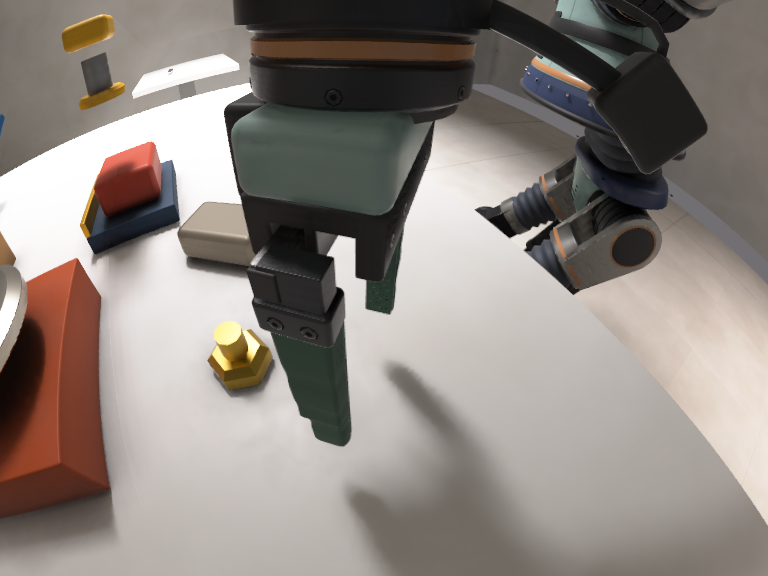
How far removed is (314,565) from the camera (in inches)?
5.93

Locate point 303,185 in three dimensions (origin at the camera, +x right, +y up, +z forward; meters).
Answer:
(-0.018, 0.022, 0.073)

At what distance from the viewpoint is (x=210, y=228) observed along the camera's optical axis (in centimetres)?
29.6

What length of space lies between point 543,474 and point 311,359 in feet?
0.615

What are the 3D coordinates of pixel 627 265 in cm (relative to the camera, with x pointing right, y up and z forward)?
(47.7, 4.4, 57.3)

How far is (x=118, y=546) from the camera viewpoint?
0.133 m

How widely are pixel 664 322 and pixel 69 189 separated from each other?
215.0 centimetres

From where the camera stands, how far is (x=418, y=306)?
290mm

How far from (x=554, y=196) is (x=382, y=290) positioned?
74.9 cm

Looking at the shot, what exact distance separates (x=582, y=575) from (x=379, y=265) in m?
0.228

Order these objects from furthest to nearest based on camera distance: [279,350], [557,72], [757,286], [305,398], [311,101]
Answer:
[757,286]
[557,72]
[305,398]
[279,350]
[311,101]

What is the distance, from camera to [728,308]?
1.409 metres

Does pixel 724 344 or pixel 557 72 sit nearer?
pixel 557 72

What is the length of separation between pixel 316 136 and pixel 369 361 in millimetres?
204

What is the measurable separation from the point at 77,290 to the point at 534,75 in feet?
2.336

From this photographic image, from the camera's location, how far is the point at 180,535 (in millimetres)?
150

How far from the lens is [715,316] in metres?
1.359

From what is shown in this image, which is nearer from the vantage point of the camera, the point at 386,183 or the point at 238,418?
the point at 386,183

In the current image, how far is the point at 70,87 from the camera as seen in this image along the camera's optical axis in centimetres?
185.8

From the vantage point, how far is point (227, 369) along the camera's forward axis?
0.713 ft

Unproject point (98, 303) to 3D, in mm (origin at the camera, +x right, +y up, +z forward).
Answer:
(-276, -15, 261)

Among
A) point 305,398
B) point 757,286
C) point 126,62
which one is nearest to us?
point 305,398

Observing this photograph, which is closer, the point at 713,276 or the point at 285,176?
the point at 285,176
